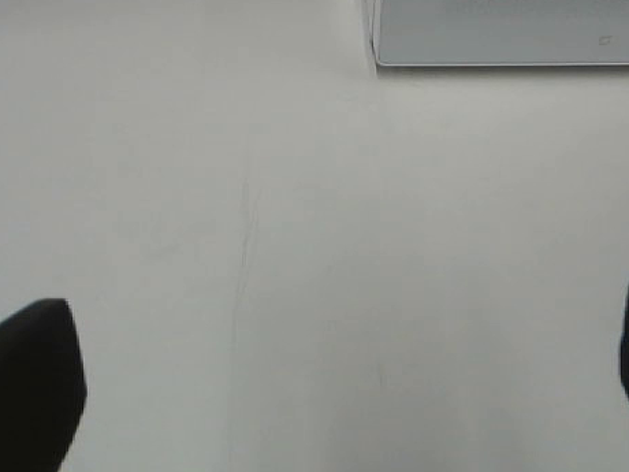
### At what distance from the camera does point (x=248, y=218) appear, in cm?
44.3 cm, roughly.

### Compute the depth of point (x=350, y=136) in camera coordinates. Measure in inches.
It's about 19.0 in away.

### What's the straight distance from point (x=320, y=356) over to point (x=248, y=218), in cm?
Straight line: 10.8 cm.

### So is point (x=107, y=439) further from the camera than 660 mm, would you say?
no

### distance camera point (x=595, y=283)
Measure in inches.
Somewhere near 16.1 in.

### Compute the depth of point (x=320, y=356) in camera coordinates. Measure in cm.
That's 38.7 cm.

